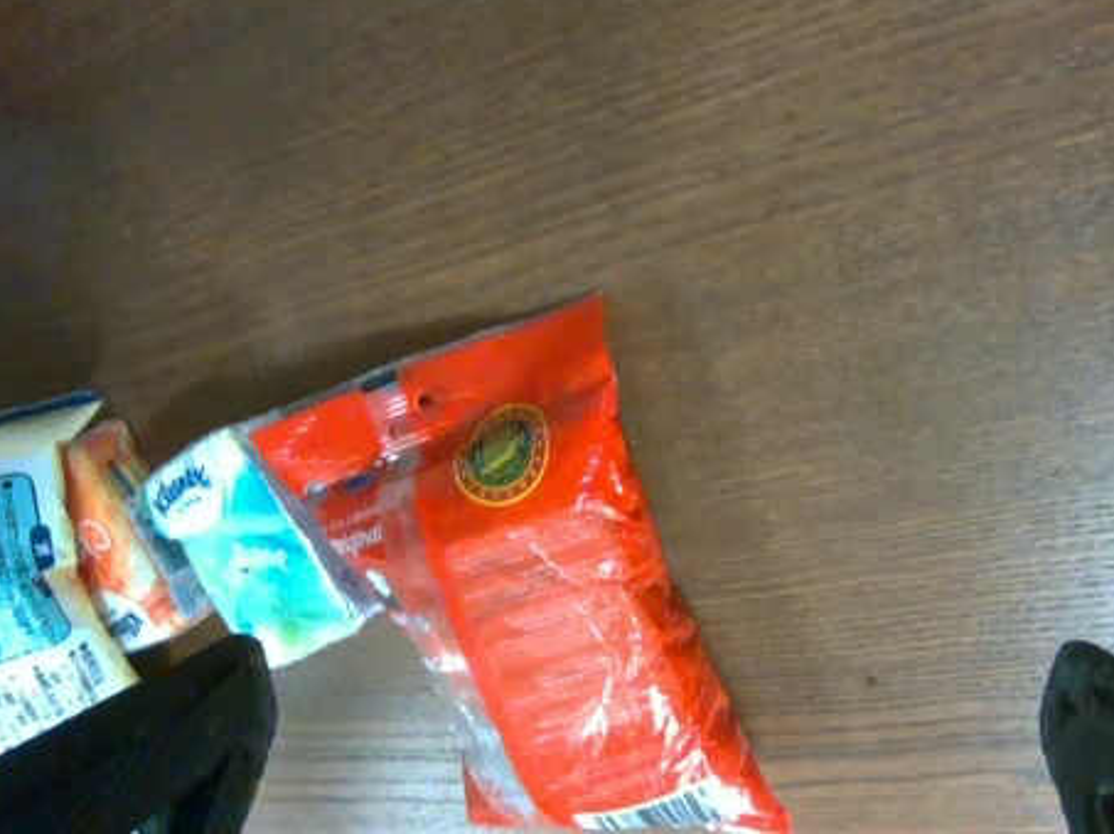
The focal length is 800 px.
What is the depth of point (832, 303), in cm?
20.4
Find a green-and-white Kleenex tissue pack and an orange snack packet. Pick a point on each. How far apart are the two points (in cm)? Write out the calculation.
Green-and-white Kleenex tissue pack: at (293, 599), depth: about 23.7 cm
Orange snack packet: at (151, 601), depth: about 26.7 cm
Difference across the image: about 6.3 cm
Depth difference = 26.7 - 23.7 = 3.0 cm
Distance = sqrt(difference across the image^2 + depth difference^2) = sqrt(6.3^2 + 3.0^2) = 7.0 cm
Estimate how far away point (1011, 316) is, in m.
0.193
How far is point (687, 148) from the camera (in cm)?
20.3
